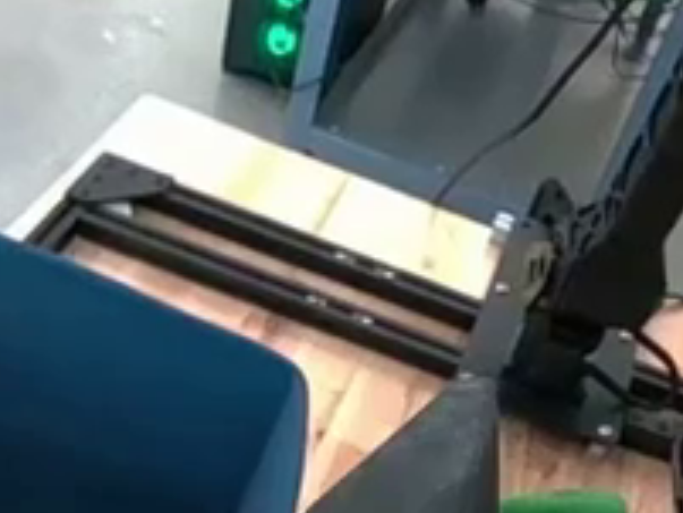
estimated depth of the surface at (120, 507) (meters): 0.53
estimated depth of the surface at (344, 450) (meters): 0.77
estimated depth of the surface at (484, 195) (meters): 2.24
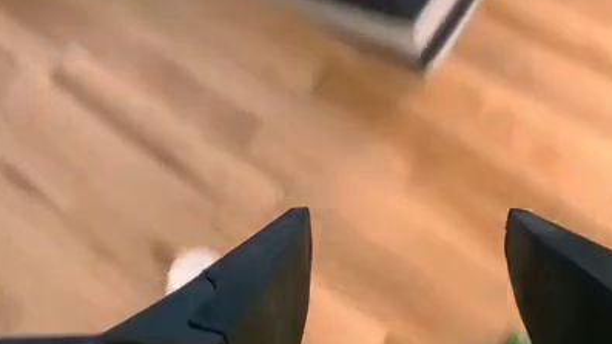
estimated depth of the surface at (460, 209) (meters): 0.40
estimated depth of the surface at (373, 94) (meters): 0.44
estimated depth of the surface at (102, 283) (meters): 0.50
